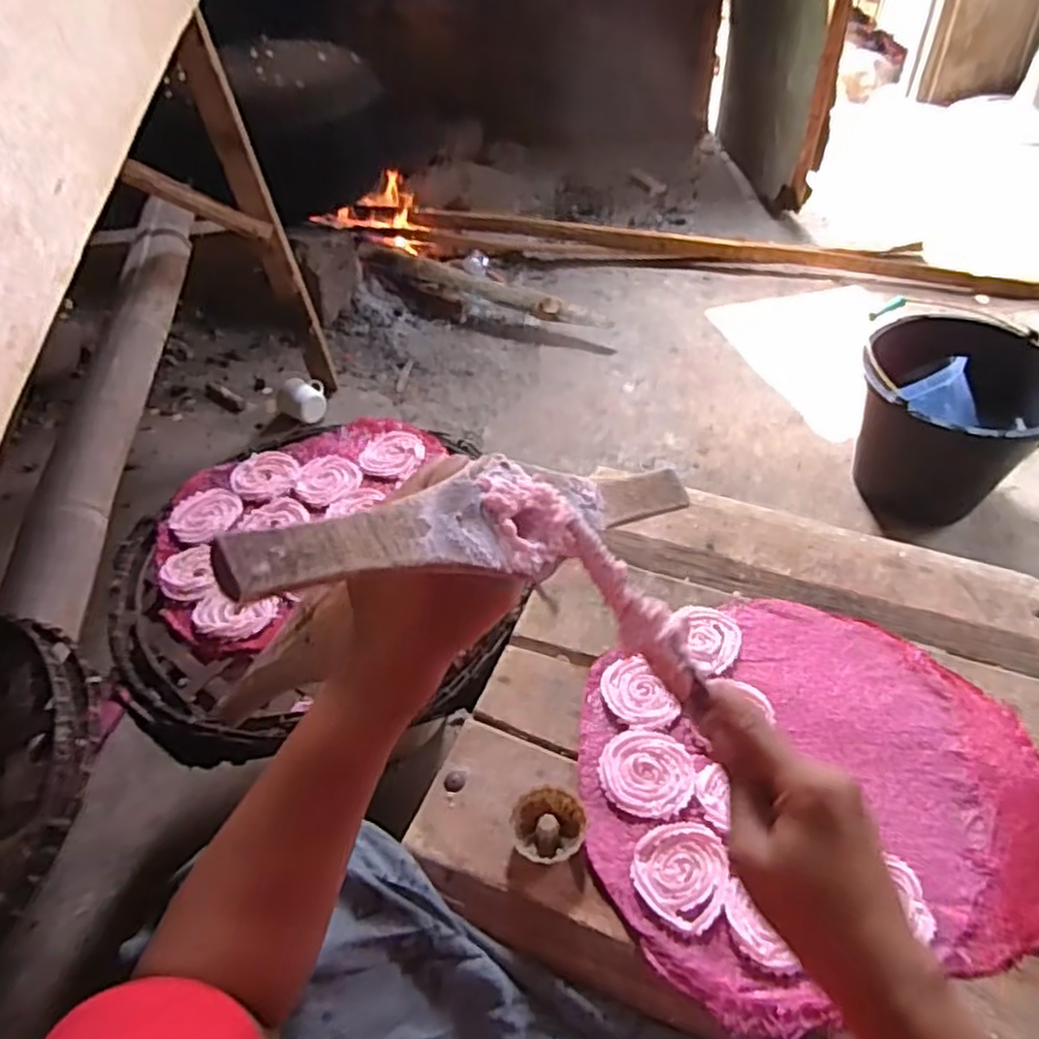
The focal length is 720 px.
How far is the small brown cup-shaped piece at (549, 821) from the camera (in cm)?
57.5
